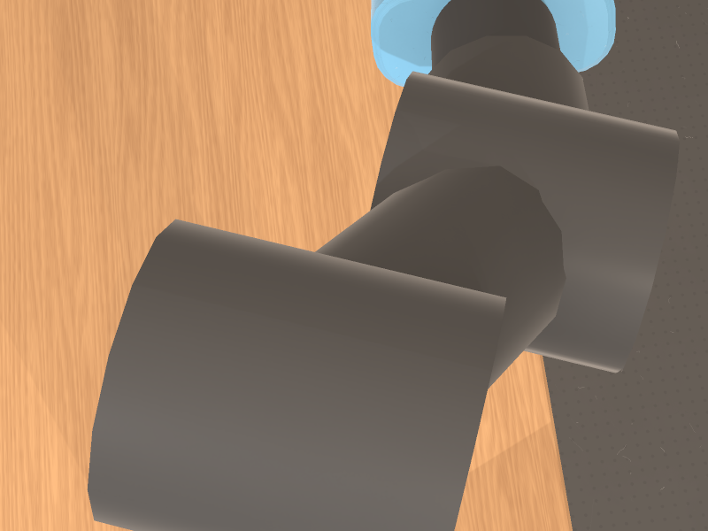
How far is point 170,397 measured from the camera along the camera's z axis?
347 mm

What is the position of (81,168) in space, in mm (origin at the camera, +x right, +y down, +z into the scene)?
(-160, -57, 852)

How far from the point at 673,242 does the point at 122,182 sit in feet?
3.743

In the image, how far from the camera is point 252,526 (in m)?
0.355

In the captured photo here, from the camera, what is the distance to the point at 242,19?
2.924ft

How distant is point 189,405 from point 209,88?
547mm

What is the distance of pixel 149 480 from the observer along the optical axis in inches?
13.94

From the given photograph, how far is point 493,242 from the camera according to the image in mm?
421

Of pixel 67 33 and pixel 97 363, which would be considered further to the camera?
pixel 67 33

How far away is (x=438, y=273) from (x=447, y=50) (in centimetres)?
17.2

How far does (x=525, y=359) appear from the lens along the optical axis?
2.656 ft

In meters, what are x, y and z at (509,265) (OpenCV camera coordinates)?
(0.045, 0.000, 0.422)

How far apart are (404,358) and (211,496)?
5.8cm

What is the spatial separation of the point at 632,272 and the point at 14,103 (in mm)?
521

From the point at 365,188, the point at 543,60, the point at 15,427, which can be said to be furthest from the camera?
the point at 365,188

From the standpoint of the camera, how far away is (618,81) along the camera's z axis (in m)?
1.937

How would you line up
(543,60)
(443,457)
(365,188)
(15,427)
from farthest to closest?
(365,188)
(15,427)
(543,60)
(443,457)

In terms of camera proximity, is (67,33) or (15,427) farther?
(67,33)

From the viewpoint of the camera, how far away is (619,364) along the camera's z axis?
0.469 metres

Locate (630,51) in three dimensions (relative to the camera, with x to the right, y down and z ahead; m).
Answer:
(0.374, -0.289, 1.955)

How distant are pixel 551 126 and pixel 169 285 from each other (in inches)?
6.30

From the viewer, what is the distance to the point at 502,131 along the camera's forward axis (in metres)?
0.458
